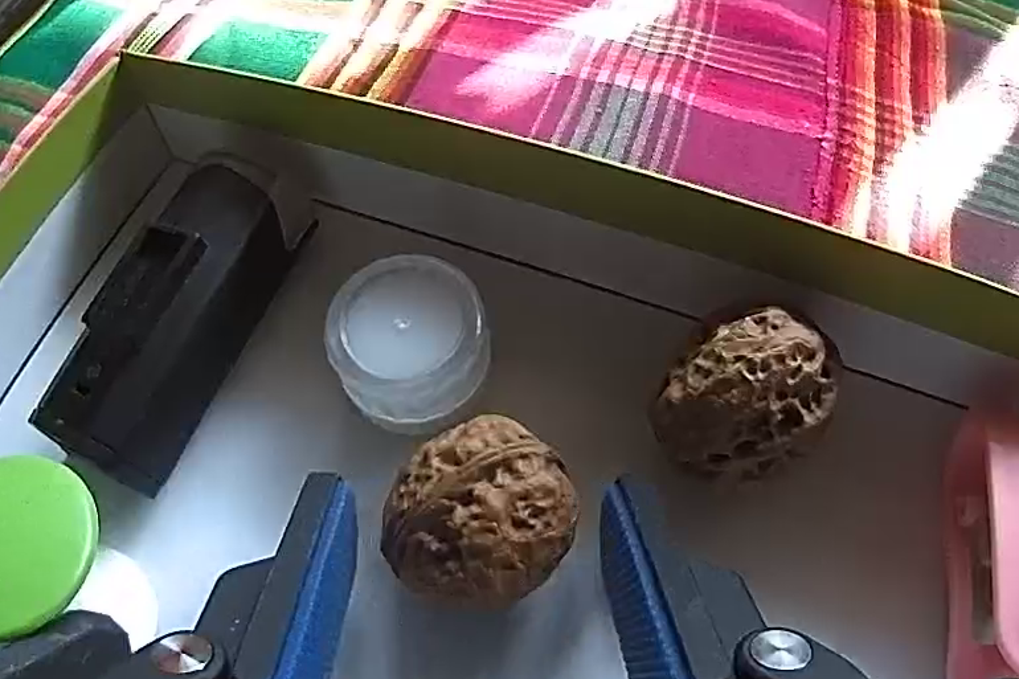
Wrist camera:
Input: In a frame centered on the walnut @ (x=479, y=518) with image x pointing right, is the x coordinate of the pink clip @ (x=1017, y=530) negative or positive?
Output: positive
Input: If the robot pushed the pink clip @ (x=1017, y=530) sideways toward the walnut @ (x=479, y=518), would it push to the left or right, as seen by the camera?
Output: left
